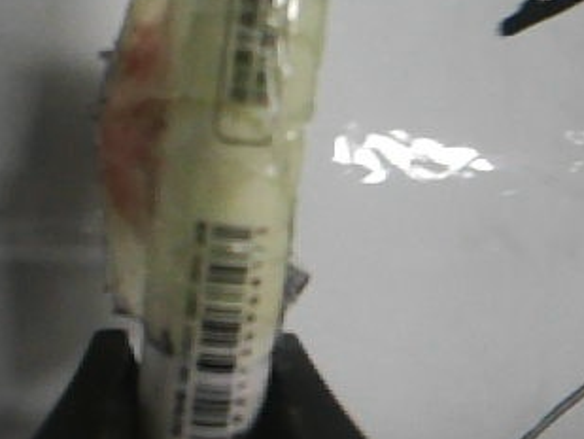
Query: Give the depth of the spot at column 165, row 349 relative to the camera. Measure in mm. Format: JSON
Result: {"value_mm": 88}
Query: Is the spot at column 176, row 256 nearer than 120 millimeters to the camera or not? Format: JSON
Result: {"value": true}
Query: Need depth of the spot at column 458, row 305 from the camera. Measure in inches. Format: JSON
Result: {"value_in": 6.4}
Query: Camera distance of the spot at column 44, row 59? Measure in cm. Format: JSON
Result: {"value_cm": 12.4}
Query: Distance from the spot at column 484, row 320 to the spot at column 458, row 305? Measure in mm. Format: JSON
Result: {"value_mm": 7}
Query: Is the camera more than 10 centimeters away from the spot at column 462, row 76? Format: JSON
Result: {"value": true}
